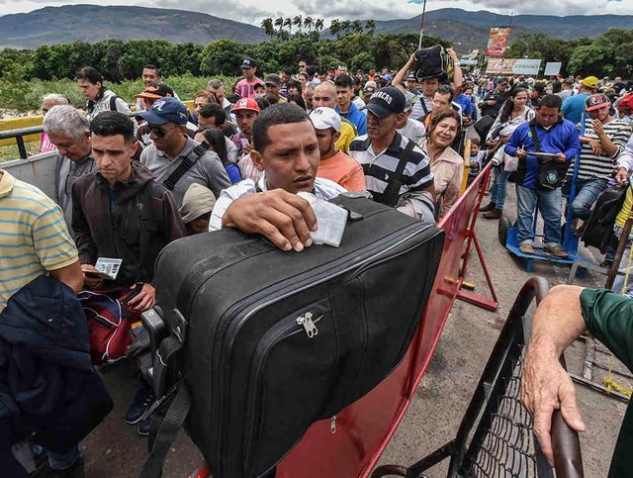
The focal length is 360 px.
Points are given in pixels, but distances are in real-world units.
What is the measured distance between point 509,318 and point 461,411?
6.03ft

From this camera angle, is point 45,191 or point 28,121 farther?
point 28,121

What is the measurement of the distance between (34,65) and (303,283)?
5443 centimetres

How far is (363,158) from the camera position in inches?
122

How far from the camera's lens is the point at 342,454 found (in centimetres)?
173

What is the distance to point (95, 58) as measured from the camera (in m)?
43.9

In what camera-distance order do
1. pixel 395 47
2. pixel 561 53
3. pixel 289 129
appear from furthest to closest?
1. pixel 561 53
2. pixel 395 47
3. pixel 289 129

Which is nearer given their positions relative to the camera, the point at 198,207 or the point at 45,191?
the point at 198,207

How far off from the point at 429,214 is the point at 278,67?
41310mm

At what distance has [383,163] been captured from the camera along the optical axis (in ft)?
9.61

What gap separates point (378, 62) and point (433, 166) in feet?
214

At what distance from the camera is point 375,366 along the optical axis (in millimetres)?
1208

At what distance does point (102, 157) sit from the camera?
92.6 inches

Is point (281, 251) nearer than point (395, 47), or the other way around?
point (281, 251)

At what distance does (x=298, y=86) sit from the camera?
30.0 ft

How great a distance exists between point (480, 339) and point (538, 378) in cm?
296

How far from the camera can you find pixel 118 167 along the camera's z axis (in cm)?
236

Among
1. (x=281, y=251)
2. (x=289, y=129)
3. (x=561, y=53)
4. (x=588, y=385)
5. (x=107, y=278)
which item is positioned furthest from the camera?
(x=561, y=53)

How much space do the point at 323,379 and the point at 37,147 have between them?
7.37 meters

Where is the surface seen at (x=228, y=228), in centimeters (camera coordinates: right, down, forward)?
(-28, -3, 115)

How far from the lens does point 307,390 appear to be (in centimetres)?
99

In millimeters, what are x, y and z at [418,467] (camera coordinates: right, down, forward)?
(544, 1214, 1937)

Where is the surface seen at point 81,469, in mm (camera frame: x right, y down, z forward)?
(-1442, 1415, 2238)
